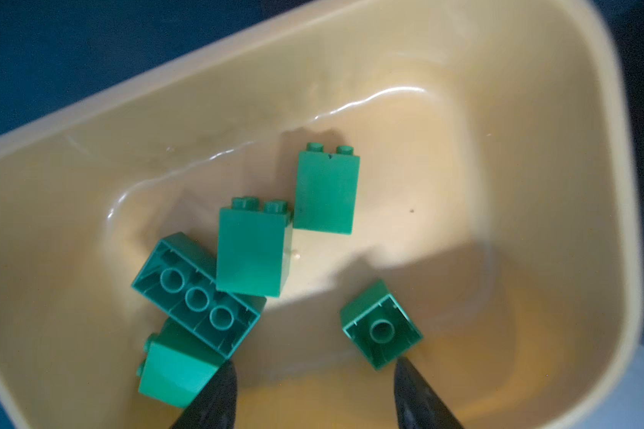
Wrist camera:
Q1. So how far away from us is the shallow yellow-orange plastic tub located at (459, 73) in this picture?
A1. 4.6 inches

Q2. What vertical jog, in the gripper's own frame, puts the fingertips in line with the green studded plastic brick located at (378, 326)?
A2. down: 1.1 inches

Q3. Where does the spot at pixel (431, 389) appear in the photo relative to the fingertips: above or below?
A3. below

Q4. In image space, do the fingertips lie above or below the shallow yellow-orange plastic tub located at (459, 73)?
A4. below

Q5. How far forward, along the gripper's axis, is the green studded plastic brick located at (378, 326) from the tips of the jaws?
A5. 1.8 inches

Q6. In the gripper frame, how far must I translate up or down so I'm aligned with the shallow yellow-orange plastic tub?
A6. up: 3.6 inches

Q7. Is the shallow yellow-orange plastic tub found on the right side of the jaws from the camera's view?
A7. yes

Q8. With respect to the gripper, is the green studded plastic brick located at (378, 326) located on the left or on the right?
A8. right

